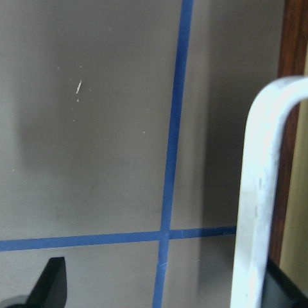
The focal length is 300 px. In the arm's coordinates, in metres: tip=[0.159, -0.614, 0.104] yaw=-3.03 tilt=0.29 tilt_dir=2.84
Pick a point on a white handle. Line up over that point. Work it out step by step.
White handle: at (258, 192)
Spot straight below the gripper: (113, 194)
Gap right in the picture ≈ 0.044 m
Gap up in the picture ≈ 0.042 m
Picture right, in the arm's axes = (cos(yaw), sin(yaw)) = (cos(-3.03), sin(-3.03)) = (-0.994, -0.111)
Picture up, in the arm's axes = (-sin(yaw), cos(yaw)) = (0.111, -0.994)
Move = gap right × picture right + gap up × picture up = 0.044 × (-0.994, -0.111) + 0.042 × (0.111, -0.994) = (-0.039, -0.047) m
Target = tip + move = (0.159, -0.614) + (-0.039, -0.047) = (0.120, -0.661) m
Length of the move = √((-0.039)² + (-0.047)²) = 0.061 m
Lined up before the move (within 0.02 m)? 0.061 ≥ 0.02, so no
